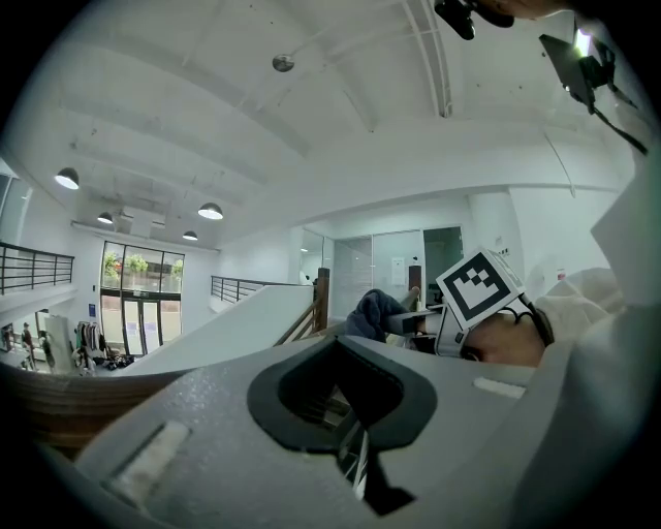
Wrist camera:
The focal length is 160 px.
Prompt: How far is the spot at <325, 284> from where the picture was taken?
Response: About 243.5 cm.

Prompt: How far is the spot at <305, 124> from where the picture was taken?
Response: About 220.4 cm.

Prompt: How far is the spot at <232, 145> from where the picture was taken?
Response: About 247.1 cm.

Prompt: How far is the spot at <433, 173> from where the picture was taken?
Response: About 163.6 cm.

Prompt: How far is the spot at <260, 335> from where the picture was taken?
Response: About 155.8 cm.

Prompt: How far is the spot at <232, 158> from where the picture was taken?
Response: About 283.7 cm.

